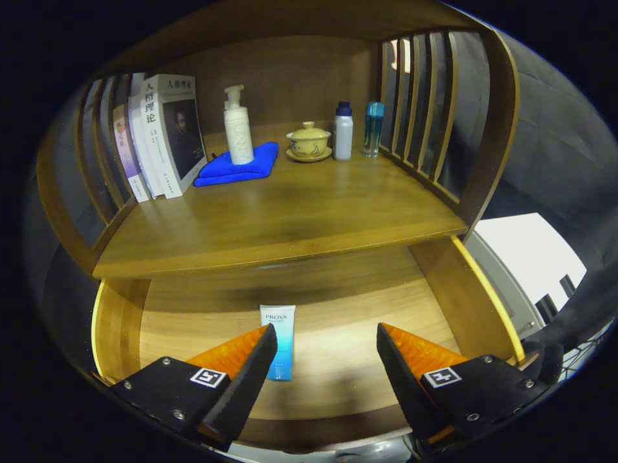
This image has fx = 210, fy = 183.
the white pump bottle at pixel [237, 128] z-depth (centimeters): 30.7
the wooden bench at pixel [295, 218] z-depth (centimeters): 24.2
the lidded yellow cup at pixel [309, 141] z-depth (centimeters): 33.2
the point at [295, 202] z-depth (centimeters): 27.0
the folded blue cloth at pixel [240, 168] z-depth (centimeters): 32.4
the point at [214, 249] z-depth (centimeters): 20.9
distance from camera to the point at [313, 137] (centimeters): 32.8
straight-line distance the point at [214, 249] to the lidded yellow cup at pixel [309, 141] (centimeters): 25.3
